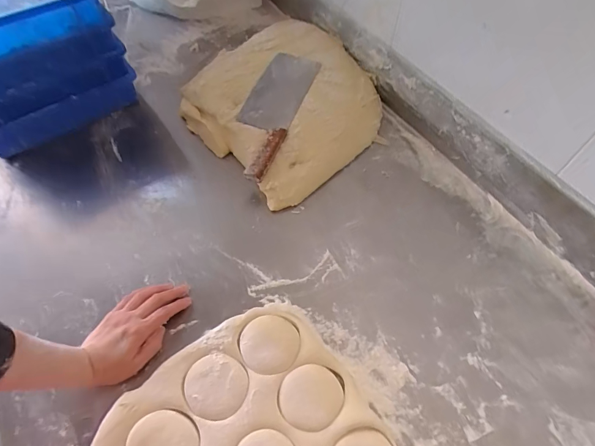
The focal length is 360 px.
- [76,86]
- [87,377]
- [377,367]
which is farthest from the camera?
[76,86]

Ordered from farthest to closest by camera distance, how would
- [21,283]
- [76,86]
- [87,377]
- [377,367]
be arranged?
[76,86]
[21,283]
[377,367]
[87,377]

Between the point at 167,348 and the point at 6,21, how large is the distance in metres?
0.558

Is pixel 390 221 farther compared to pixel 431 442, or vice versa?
pixel 390 221

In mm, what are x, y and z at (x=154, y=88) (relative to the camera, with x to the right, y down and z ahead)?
(-309, -290, 787)

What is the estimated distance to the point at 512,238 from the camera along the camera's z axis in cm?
61.0

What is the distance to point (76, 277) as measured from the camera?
21.75 inches

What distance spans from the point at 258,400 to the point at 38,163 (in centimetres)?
60.2

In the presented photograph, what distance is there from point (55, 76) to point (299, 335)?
1.887ft

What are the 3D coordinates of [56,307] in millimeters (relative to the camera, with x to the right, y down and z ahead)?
(-347, 121, 526)

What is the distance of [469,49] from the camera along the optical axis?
0.668m

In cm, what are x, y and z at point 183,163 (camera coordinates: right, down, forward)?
(-21.7, -11.2, 69.5)

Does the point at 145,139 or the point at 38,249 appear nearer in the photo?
the point at 38,249

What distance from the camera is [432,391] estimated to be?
47.7 cm

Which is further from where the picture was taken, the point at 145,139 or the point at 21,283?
the point at 145,139

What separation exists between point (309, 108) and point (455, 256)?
363 mm

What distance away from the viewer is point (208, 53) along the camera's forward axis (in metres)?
0.821

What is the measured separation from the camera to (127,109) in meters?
0.740

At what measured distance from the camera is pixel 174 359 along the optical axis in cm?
47.8

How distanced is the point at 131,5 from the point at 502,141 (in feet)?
2.949

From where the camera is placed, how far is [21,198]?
25.06 inches

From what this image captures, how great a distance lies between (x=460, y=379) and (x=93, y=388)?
1.561ft

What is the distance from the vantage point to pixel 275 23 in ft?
2.774
